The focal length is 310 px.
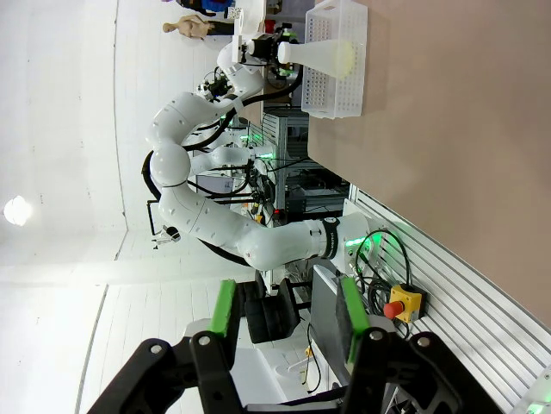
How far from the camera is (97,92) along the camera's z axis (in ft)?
12.16

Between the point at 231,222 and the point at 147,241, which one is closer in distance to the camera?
the point at 231,222

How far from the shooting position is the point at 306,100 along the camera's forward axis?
827 mm

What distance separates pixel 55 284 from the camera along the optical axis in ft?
9.97

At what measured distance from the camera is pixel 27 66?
310.7 centimetres

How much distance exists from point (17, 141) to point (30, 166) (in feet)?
1.45

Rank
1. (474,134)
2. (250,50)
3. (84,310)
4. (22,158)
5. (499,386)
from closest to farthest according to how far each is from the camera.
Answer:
(474,134), (499,386), (250,50), (84,310), (22,158)

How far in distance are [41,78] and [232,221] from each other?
449.7cm

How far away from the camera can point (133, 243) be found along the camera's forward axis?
404.5 cm

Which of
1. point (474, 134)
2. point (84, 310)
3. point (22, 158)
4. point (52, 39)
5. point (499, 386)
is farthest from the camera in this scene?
point (22, 158)

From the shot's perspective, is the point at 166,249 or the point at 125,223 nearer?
the point at 166,249

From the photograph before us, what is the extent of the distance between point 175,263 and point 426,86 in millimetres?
3699

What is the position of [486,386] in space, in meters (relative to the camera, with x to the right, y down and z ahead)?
(0.439, 0.372, 0.474)

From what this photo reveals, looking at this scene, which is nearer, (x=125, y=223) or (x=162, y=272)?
(x=162, y=272)

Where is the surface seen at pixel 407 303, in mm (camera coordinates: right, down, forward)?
(310, 223, 680)

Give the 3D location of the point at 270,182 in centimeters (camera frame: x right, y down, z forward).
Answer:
(-4.6, -17.4, 201.3)

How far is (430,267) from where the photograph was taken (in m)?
0.68

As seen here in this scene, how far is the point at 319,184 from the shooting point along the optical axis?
243.5 centimetres

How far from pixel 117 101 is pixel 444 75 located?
14.702 feet

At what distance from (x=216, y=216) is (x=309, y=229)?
26.2cm

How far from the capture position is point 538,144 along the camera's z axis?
11.02 inches

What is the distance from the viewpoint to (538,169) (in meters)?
0.28

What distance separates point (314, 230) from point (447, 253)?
377 mm
